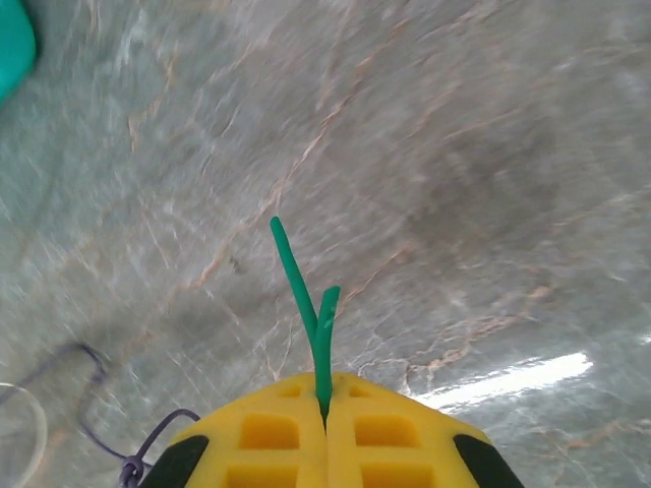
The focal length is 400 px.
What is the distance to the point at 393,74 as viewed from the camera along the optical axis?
0.415ft

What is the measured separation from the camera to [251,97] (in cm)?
14.7

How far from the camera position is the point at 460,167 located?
124 mm

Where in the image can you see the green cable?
[298,275]

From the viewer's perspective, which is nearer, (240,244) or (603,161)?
(603,161)

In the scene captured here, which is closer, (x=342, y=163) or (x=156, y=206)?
(x=342, y=163)

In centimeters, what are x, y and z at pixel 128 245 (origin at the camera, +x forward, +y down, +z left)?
(18.5, 0.2, 9.4)

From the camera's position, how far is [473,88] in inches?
4.67

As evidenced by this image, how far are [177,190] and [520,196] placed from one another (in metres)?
0.132

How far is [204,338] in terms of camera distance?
0.178m

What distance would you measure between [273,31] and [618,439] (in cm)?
17.5

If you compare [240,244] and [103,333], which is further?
[103,333]

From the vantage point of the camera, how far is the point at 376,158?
13.4 cm

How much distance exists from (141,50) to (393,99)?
10.8 cm

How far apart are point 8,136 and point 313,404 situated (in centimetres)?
22.4

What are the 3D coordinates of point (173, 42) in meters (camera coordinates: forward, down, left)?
(0.155, -0.078, 0.061)

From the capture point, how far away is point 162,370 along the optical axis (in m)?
0.193

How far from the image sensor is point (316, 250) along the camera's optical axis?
14.9cm
